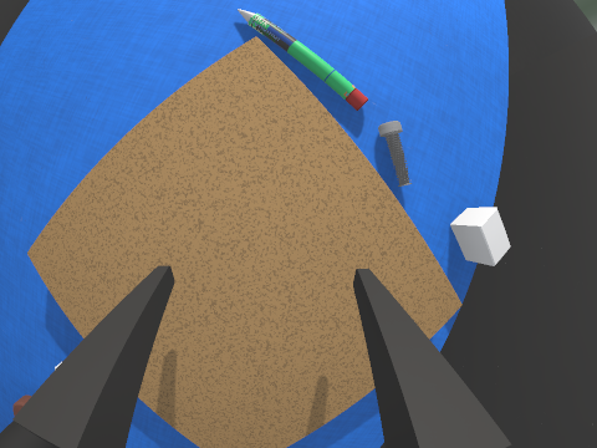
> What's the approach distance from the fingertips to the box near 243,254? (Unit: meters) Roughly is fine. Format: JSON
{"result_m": 0.03}
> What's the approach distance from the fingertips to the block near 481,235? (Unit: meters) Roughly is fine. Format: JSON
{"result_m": 0.04}
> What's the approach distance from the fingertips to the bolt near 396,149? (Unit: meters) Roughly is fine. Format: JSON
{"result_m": 0.09}
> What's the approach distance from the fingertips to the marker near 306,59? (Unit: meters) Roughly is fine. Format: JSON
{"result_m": 0.12}
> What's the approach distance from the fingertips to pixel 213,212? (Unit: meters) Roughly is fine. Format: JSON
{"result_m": 0.04}
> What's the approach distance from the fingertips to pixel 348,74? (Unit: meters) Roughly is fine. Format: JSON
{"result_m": 0.13}
